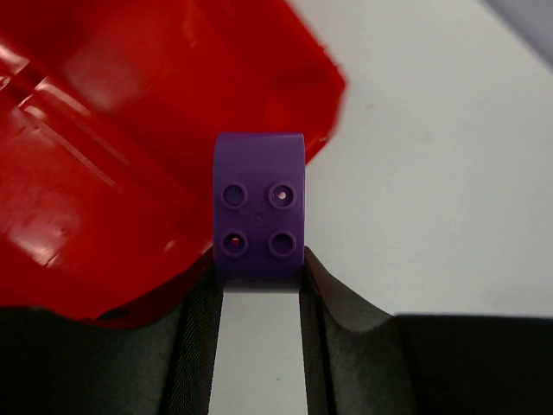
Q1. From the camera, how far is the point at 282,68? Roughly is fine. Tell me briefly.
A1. Maybe 0.23 metres.

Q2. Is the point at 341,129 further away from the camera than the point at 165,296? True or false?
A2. True

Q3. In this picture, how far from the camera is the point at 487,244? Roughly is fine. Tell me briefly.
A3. The camera is 0.40 metres from the point at 487,244.

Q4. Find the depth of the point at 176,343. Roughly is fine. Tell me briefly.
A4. Roughly 0.07 metres from the viewpoint.

